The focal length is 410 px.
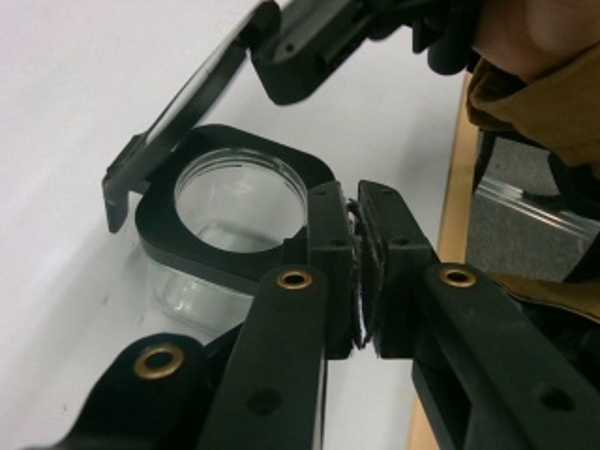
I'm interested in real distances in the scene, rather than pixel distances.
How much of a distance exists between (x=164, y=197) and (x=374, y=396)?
149mm

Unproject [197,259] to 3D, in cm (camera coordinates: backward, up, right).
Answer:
(-15.3, -1.3, -3.8)

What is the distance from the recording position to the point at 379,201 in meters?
0.102

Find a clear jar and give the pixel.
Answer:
(235, 199)

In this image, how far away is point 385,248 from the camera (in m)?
0.082

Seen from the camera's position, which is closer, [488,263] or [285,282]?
[285,282]

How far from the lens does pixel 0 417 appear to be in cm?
18.4

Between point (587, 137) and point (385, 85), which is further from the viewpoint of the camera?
point (385, 85)

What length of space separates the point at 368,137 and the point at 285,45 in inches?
8.34

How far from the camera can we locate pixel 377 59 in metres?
0.398

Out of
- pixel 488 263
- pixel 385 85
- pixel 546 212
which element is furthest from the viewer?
pixel 546 212

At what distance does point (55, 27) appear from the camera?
1.114ft

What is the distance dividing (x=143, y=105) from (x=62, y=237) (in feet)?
0.395

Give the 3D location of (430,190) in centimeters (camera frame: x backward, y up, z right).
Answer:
(-31.3, 2.7, 10.2)

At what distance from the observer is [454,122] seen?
0.367 m

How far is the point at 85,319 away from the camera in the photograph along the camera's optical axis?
21.4cm

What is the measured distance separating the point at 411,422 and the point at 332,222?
166 mm

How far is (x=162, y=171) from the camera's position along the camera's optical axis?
0.173 meters
